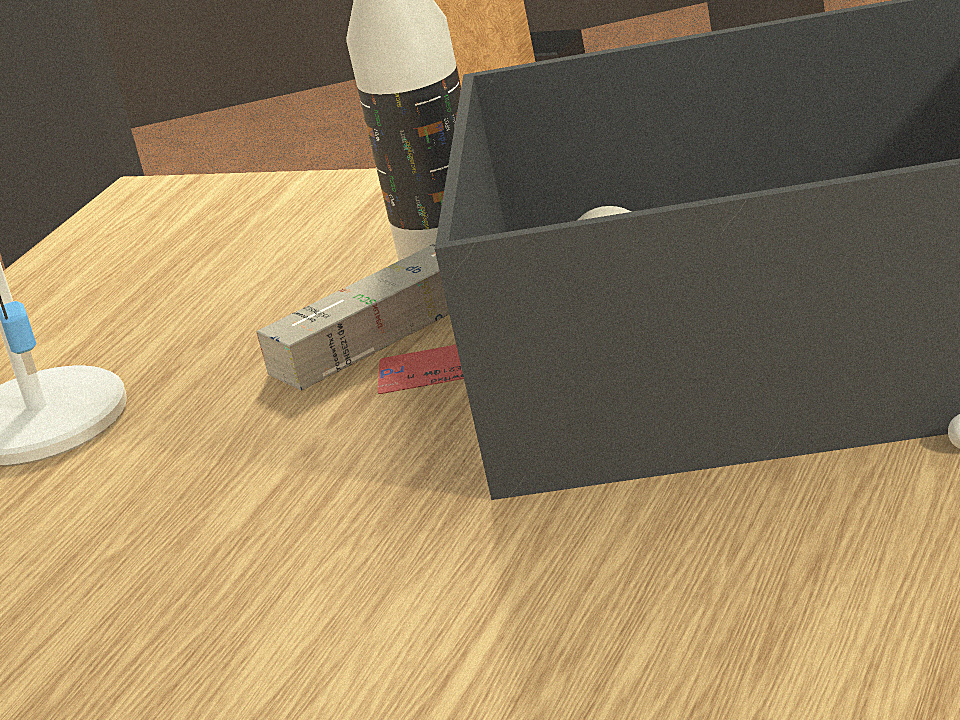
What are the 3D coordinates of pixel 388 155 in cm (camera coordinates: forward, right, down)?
(151.0, -6.8, -15.2)

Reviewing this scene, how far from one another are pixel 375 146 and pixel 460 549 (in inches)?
16.95

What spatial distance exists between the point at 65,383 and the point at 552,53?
2.58 metres

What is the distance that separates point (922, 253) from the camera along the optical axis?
114.6 cm

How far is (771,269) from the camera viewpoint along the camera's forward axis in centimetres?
115.5

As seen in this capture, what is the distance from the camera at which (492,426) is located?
3.971ft

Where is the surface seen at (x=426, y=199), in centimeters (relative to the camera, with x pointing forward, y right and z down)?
(151.8, -4.0, -12.0)

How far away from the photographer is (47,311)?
1638 millimetres

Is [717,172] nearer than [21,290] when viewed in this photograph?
Yes

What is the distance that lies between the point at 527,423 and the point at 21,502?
0.37 metres

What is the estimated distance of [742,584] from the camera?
1102mm

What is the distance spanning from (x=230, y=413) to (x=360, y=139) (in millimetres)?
3137

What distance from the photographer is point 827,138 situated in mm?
1426

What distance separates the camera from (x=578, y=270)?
3.809ft

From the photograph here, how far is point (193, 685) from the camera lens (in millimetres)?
1119

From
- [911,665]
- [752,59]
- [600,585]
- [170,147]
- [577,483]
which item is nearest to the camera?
[911,665]

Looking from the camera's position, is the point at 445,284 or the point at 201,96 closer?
the point at 445,284
